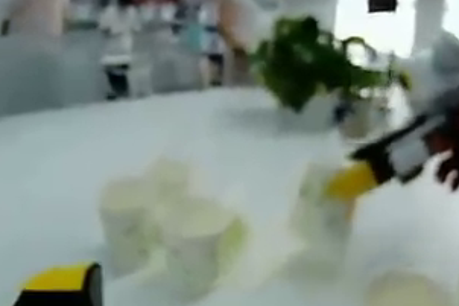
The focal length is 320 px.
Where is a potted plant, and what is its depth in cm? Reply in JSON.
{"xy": [303, 66], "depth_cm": 80.2}
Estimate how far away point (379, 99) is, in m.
0.864
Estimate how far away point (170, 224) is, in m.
0.266
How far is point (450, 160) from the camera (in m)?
0.301
